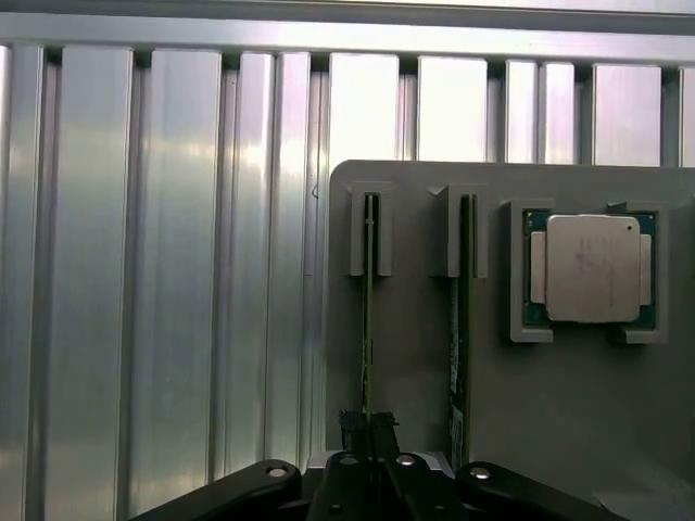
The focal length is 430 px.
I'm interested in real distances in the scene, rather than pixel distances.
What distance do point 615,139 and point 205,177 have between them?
184mm

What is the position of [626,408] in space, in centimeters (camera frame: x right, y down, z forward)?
(12.0, 6.2, 18.2)

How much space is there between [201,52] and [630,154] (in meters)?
0.198

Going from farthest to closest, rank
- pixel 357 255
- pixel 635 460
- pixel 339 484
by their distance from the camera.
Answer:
pixel 635 460
pixel 357 255
pixel 339 484

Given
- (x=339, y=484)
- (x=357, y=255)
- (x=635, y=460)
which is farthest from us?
(x=635, y=460)

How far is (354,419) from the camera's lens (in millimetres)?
144

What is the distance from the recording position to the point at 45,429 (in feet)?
0.608

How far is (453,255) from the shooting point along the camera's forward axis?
0.161 m

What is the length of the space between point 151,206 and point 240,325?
6.6 centimetres

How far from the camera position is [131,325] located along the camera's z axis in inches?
7.36

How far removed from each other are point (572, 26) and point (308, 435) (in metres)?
0.220

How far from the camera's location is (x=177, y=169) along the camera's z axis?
0.619ft

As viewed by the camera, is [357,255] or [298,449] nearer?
[357,255]

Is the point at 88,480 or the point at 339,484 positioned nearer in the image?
the point at 339,484

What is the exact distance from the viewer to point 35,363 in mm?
186

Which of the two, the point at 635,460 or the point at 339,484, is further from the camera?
the point at 635,460

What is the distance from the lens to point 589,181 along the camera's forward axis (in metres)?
0.185

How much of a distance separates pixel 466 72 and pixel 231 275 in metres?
0.139

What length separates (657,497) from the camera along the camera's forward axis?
182 millimetres

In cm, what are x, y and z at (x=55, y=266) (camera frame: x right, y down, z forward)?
(-12.8, 0.0, 18.6)

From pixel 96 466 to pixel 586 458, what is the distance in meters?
0.213

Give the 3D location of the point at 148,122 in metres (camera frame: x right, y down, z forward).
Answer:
(-0.089, -0.065, 0.191)

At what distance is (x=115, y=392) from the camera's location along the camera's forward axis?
185mm
